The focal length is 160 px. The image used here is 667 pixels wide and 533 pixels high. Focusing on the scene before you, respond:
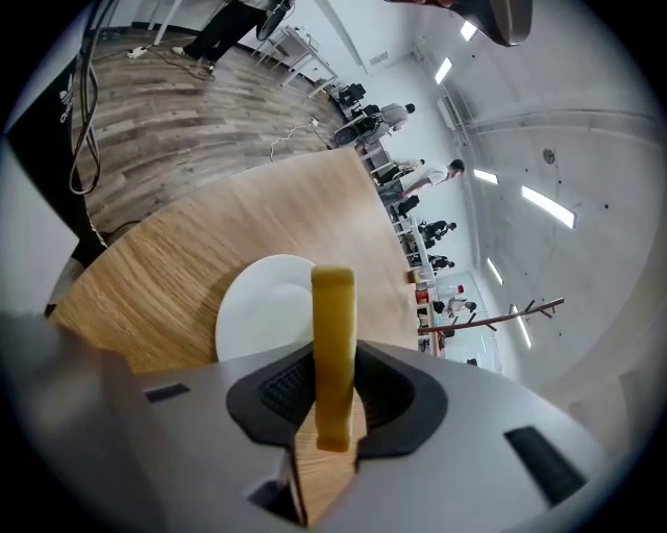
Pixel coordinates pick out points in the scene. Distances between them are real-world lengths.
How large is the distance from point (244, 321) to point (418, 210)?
252.30 inches

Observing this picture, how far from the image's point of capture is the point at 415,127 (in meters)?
3.467

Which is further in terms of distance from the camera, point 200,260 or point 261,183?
point 261,183

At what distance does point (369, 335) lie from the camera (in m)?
0.299

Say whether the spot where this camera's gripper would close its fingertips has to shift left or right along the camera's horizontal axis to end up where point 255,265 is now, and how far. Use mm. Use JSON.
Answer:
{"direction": "left", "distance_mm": 67}

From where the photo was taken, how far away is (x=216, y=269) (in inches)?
4.46

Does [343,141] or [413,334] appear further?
[343,141]

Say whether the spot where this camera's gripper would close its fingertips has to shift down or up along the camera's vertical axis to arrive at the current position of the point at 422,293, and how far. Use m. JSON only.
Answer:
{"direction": "down", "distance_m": 0.063}

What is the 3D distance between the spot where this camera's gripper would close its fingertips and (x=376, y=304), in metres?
0.279

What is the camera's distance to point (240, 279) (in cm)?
12.2

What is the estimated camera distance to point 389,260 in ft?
1.763

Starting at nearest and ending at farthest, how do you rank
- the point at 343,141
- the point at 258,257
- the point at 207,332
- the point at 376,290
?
the point at 207,332 → the point at 258,257 → the point at 376,290 → the point at 343,141

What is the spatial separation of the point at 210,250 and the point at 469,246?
285.08 inches

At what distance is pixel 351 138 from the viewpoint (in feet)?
8.266

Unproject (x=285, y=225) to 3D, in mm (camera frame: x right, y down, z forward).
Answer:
(-65, -50, 189)

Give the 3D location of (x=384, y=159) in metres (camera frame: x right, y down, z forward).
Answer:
(1.487, -3.366, 4.380)

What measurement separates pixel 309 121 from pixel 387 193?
1.812 metres

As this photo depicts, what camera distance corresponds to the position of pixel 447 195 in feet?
14.955

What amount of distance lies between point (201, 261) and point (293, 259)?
8.9cm

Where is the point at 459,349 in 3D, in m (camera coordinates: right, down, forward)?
(3.752, 2.595, 3.819)

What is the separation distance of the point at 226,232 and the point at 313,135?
2796mm

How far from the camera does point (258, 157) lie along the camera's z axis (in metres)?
1.152

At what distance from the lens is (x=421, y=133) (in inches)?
138.71

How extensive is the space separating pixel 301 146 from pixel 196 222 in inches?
88.37

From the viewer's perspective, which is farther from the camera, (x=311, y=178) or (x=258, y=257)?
(x=311, y=178)

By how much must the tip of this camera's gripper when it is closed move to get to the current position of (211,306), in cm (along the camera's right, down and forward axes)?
(-9.3, -2.0, -0.3)

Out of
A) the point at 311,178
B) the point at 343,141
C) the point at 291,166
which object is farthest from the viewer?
the point at 343,141
